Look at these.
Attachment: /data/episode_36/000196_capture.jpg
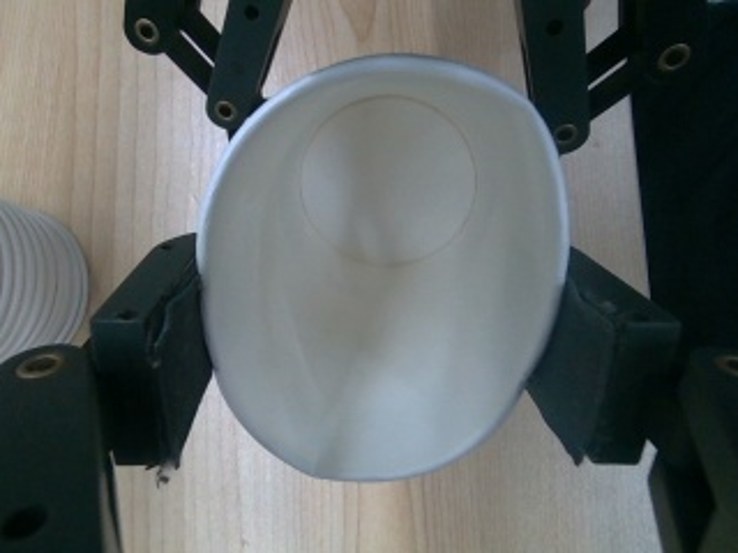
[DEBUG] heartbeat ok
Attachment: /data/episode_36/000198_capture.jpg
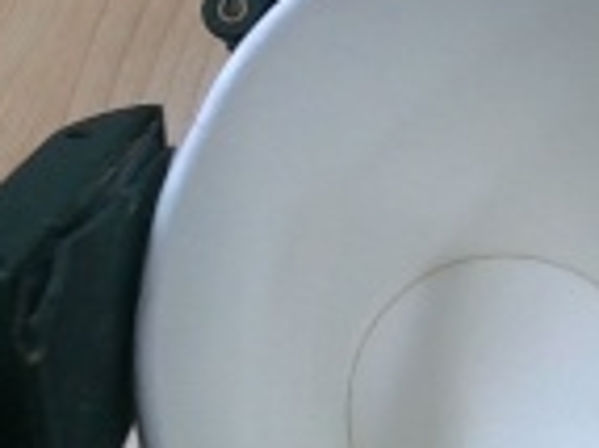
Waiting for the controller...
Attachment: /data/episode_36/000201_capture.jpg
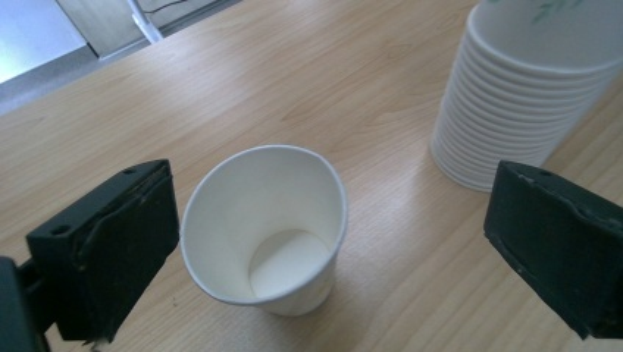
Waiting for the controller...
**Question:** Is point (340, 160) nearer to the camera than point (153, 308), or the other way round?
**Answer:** point (153, 308)

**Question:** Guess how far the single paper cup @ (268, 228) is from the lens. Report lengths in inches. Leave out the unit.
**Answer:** 8.2

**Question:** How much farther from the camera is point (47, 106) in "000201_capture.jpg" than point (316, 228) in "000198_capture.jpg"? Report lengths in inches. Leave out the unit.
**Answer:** 8.3

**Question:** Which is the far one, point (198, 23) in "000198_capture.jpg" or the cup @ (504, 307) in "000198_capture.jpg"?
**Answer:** point (198, 23) in "000198_capture.jpg"

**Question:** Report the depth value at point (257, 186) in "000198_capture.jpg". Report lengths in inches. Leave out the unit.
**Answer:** 3.9

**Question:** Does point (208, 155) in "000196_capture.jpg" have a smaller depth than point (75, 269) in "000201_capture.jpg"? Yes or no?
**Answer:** No.

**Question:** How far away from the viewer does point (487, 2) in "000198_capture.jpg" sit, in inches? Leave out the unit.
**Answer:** 3.8

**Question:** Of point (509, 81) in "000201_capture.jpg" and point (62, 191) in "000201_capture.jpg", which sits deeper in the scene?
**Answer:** point (62, 191) in "000201_capture.jpg"

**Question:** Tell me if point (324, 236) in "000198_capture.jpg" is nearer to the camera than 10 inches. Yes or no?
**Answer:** Yes.

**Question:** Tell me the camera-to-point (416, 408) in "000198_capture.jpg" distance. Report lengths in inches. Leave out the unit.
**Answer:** 4.8

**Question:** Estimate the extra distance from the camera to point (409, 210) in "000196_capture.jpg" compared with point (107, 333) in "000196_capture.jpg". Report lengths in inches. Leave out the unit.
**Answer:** 2.1

